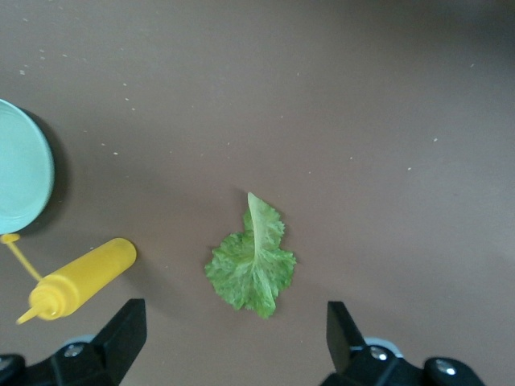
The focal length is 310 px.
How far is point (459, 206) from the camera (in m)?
0.389
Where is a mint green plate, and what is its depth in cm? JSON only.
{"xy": [26, 156], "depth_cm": 45.4}
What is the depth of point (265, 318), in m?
0.422
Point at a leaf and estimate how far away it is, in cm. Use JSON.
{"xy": [249, 269], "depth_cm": 41.5}
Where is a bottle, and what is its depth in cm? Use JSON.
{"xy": [68, 287], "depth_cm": 32.2}
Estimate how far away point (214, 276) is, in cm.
43.5
